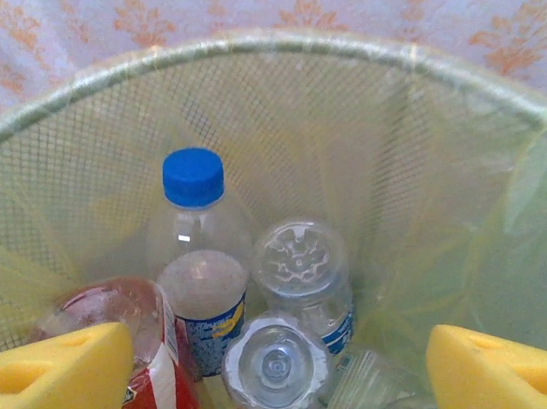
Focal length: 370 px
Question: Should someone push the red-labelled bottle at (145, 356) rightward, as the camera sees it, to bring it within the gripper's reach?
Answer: Yes.

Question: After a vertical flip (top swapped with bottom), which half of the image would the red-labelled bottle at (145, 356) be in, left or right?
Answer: Left.

